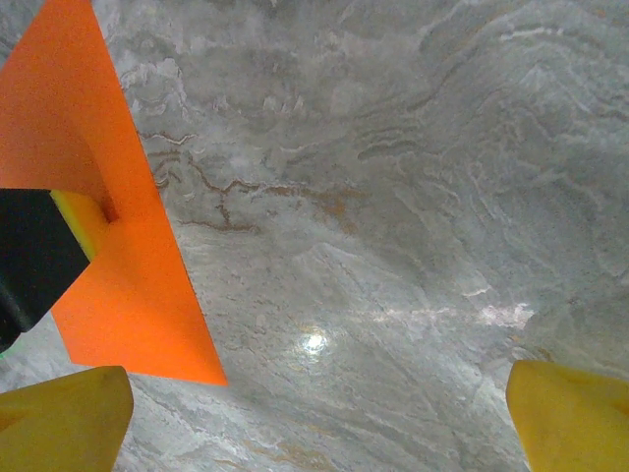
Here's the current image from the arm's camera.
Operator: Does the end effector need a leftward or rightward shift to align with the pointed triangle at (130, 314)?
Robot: left
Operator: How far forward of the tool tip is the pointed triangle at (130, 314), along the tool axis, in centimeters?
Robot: 11.2
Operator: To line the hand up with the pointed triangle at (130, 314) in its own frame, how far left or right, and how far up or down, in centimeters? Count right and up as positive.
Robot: [-10.8, -6.3]
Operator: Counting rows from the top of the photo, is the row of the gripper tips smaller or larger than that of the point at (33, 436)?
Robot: smaller
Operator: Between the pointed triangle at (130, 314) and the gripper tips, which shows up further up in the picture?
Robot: the pointed triangle at (130, 314)
